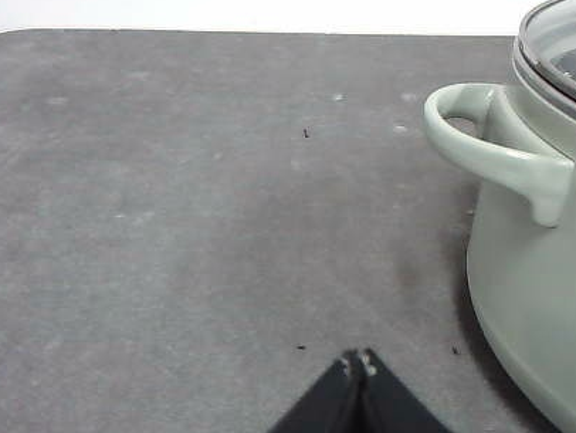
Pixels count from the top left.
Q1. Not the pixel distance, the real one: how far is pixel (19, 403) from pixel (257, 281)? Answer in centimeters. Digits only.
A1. 12.3

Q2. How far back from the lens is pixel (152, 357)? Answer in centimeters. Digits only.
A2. 30.0

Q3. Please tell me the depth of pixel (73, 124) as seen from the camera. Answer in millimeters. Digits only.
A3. 527

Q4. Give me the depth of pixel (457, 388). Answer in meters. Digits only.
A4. 0.274

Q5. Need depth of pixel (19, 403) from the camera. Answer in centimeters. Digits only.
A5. 27.9

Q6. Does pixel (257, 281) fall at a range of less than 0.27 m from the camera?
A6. No.

